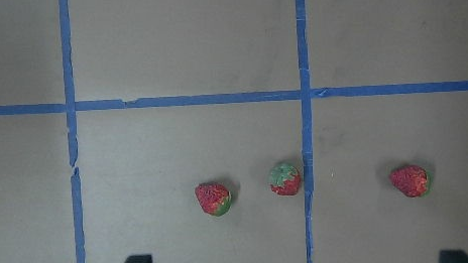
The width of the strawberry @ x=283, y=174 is 3 cm.
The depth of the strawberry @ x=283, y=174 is 46 cm.
